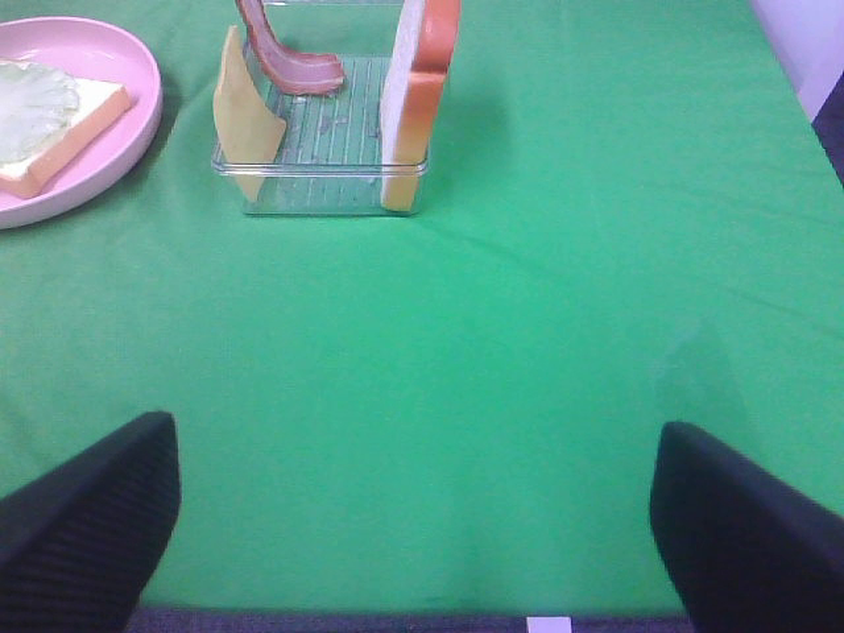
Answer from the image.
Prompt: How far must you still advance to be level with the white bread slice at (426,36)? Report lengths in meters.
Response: Roughly 0.266m.

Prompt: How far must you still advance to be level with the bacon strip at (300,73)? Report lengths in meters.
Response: Roughly 0.434m.

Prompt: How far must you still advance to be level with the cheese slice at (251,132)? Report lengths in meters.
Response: Roughly 0.345m.

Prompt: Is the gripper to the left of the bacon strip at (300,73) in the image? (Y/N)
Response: N

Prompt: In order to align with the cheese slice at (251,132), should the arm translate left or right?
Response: Confirmed: left.

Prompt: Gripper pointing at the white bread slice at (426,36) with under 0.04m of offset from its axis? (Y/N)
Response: N

